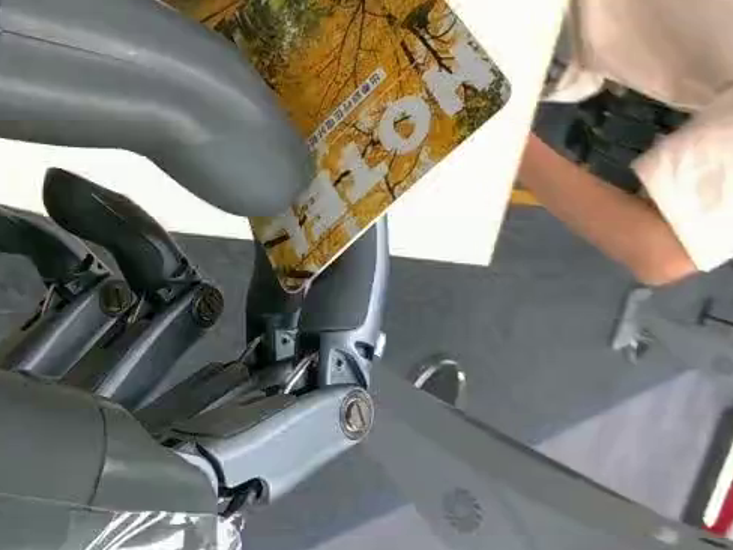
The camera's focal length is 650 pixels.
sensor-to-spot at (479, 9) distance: 0.49 meters
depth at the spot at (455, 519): 1.43 meters
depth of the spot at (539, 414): 3.06 meters
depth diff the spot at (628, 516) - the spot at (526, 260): -1.13 meters
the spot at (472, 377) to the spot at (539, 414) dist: 0.81 meters
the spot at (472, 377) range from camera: 2.41 meters
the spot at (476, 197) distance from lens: 0.58 meters
